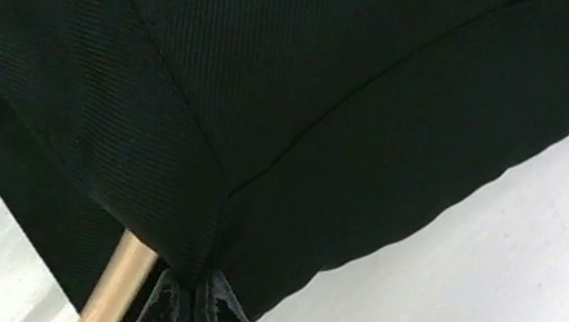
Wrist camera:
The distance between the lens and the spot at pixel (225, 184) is 19cm.
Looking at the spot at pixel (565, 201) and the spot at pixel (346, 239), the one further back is the spot at pixel (565, 201).
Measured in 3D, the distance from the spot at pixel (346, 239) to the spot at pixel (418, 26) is 7cm.
